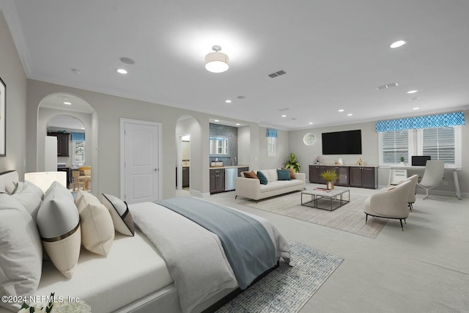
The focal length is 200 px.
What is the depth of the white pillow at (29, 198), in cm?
146.5
